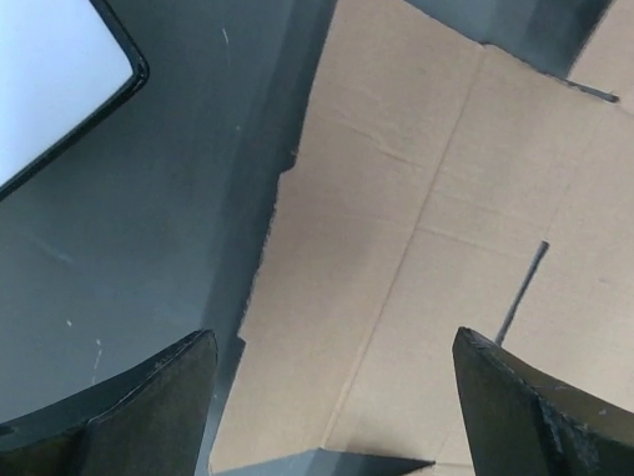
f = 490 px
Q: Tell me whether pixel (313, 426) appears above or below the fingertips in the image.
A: below
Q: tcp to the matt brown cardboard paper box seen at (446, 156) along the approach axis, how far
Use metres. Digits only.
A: 0.074
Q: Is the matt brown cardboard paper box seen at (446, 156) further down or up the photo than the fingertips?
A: up
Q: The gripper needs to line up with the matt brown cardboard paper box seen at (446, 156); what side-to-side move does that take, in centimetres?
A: right by 4.3
